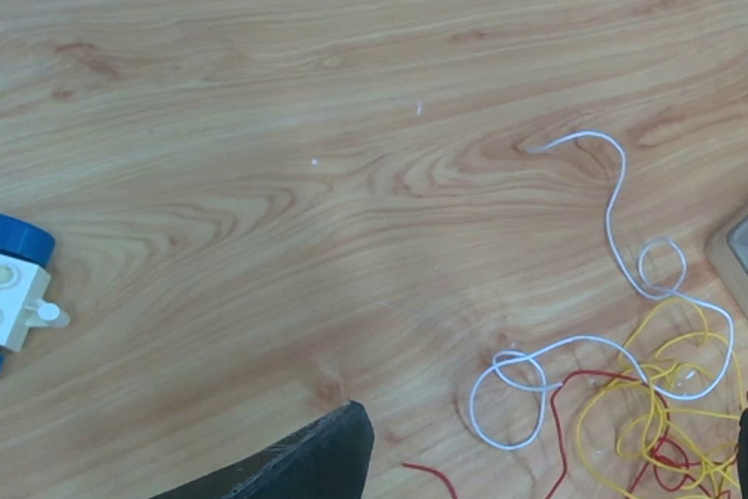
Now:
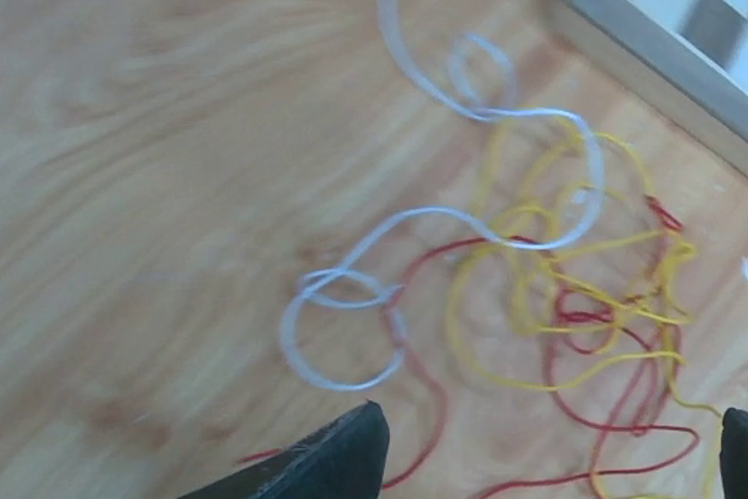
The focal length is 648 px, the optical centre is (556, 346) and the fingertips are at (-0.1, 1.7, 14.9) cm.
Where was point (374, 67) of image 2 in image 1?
[589, 234]
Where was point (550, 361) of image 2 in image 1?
[633, 486]
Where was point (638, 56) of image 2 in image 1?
out of view
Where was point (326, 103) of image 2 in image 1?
[551, 244]
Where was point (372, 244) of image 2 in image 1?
[552, 348]
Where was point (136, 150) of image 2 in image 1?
[426, 225]
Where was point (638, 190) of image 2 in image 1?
[731, 385]
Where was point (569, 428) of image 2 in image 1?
out of view
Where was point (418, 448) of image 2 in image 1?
out of view
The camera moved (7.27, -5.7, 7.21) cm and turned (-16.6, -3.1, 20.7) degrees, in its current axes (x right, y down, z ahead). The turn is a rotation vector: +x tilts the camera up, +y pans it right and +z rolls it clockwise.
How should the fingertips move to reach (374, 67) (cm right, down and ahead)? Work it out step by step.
In image 1: (589, 234)
Lens distortion: small
Corrected for the turn = (589, 234) rotated by (16.6, 3.1, -20.7) degrees = (547, 16)
Shift in x = 547 - 374 = 173 px
Pixels from centre = 547 - 556 = -9 px
Depth = (focal length * move right - pixels from centre * move ahead) / shift = (648 * 7.27 - (-9) * 7.21) / 173 = (4710.96 - (-64.89)) / 173 = 4775.85 / 173 = 27.6 cm
Right of the camera: about -7.9 cm
Down from the camera: about -12.0 cm
From the fingertips = (right, down, depth) - fingertips = (-7.9, -12.0, 27.6) - (-0.1, 1.7, 14.9) = (-7.8, -13.7, 12.7) cm
Is that point where the fingertips would close? no
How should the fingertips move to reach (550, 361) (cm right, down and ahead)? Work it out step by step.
In image 1: (633, 486)
Lens distortion: small
Corrected for the turn = (633, 486) rotated by (16.6, 3.1, -20.7) degrees = (678, 258)
Shift in x = 678 - 550 = 128 px
Pixels from centre = 678 - 556 = 122 px
Depth = (focal length * move right - pixels from centre * move ahead) / shift = (648 * 7.27 - 122 * 7.21) / 128 = (4710.96 - 879.62) / 128 = 3831.34 / 128 = 29.9 cm
Right of the camera = (x - centre x) * depth / focal length = (550 - 556) * 29.9 / 648 = -0.3 cm
Down from the camera = (y - centre y) * depth / focal length = (361 - 346) * 29.9 / 648 = 0.7 cm
From the fingertips = (right, down, depth) - fingertips = (-0.3, 0.7, 29.9) - (-0.1, 1.7, 14.9) = (-0.2, -1.0, 15.0) cm
Is that point where the fingertips would close? no
